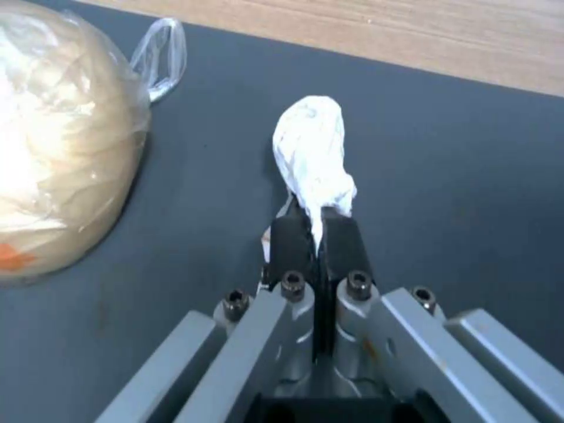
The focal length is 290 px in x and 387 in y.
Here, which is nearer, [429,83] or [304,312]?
[304,312]

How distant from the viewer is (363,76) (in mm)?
166

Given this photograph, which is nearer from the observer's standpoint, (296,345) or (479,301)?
(296,345)

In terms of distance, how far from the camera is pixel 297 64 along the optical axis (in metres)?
0.164

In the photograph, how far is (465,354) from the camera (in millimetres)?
66

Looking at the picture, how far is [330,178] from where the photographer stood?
12.4 cm

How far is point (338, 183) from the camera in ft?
0.405

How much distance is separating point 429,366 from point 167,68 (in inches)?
6.23

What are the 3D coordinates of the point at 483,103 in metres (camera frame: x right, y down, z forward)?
(0.114, -0.046, 0.161)

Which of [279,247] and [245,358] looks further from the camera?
[279,247]

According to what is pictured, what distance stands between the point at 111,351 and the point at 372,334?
89mm

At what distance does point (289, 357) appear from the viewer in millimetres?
89

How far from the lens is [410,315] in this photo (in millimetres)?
75

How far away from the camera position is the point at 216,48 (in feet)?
0.545

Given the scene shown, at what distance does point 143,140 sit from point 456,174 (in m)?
0.152

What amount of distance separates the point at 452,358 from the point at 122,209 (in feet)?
0.411

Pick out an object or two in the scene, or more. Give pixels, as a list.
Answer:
- crumpled white tissue [315, 155]

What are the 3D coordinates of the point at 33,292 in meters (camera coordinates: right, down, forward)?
(-0.092, 0.022, 0.105)
